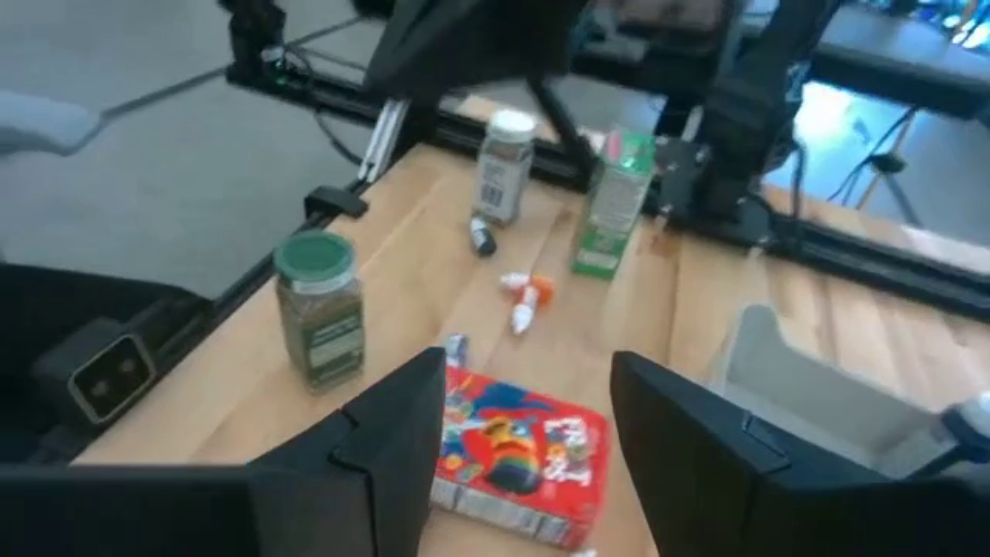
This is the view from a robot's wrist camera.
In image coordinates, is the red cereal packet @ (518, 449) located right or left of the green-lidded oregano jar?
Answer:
right
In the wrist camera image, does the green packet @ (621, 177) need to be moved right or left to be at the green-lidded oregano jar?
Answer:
left
